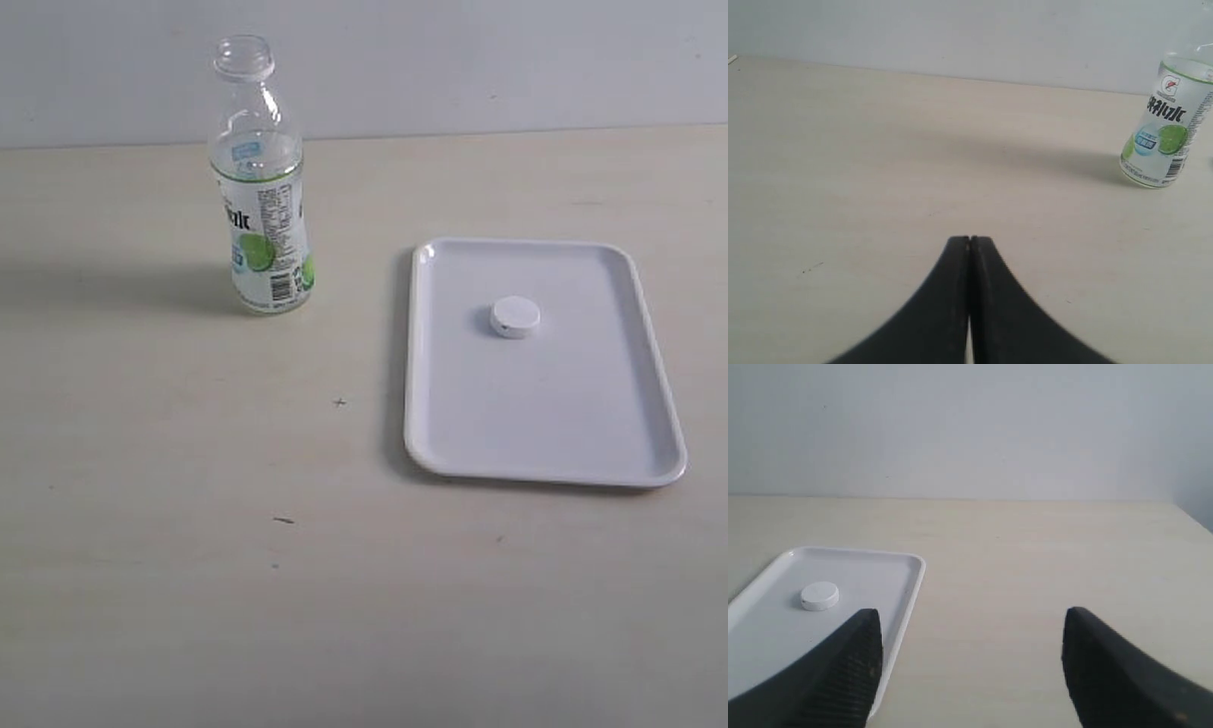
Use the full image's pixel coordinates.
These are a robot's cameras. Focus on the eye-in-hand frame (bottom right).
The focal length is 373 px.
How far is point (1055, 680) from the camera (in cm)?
34.5
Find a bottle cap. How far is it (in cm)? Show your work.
Pixel: (820, 595)
Opposite edges: (800, 596), (838, 596)
Span in the image = 838 - 800 = 38 px
Actual span ~ 4.1 cm
Distance = focal length * actual span / span in the image = 373 * 4.1 / 38 = 40.2 cm
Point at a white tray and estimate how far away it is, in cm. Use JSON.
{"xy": [895, 592], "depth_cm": 45.0}
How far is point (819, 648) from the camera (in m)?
0.09
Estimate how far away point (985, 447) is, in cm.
64.1
